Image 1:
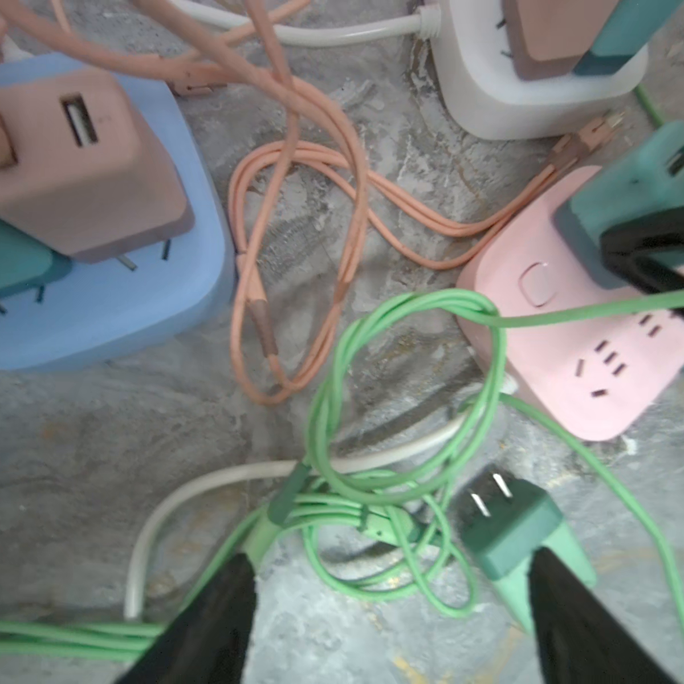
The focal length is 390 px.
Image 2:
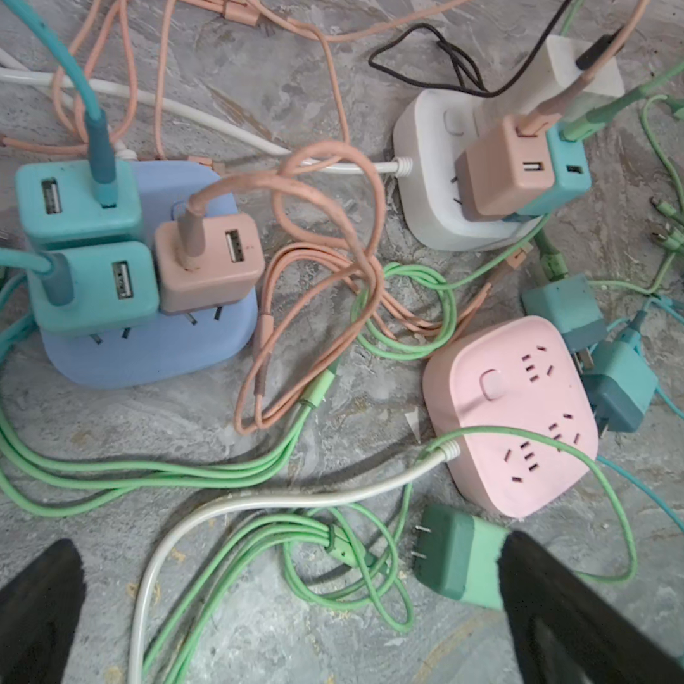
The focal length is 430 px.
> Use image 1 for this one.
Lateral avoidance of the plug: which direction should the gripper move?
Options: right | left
left
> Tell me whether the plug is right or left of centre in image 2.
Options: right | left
left
